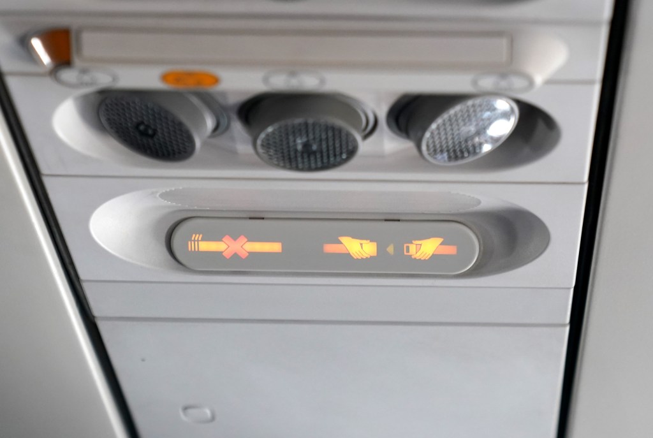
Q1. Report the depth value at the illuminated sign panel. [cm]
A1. 53.9

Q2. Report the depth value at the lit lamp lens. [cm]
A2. 48.1

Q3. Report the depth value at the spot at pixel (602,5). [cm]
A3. 43.4

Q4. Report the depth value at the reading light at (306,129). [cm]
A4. 47.8

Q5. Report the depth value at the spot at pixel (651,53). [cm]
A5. 44.7

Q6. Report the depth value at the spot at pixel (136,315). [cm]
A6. 57.7

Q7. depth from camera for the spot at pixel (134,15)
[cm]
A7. 44.7

